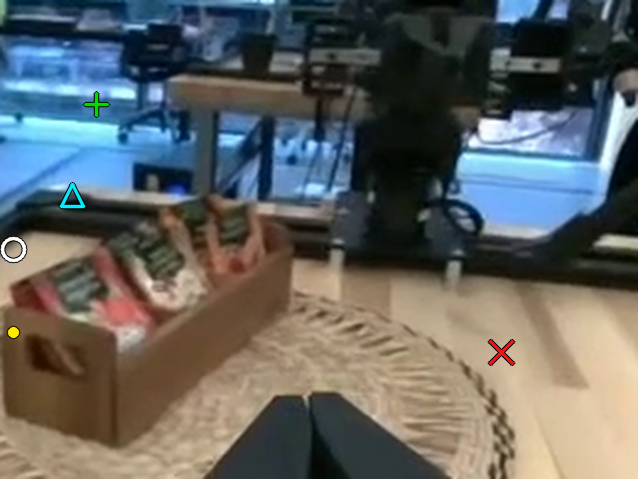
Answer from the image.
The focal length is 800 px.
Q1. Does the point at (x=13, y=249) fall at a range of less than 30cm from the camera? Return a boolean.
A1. false

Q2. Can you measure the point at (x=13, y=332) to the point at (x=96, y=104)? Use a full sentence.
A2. Taking depth into account, the point at (x=13, y=332) and the point at (x=96, y=104) are 410.8cm apart.

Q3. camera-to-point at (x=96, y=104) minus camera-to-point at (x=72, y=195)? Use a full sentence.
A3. The point at (x=96, y=104) is more remote from the camera than the point at (x=72, y=195) by 348.6cm.

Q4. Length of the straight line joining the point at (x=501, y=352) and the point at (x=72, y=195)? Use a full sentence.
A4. The segment joining the point at (x=501, y=352) and the point at (x=72, y=195) has a length of 47.5cm.

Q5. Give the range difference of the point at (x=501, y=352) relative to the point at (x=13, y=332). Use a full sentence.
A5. The depth of the point at (x=501, y=352) exceeds that of the point at (x=13, y=332) by 17.1cm.

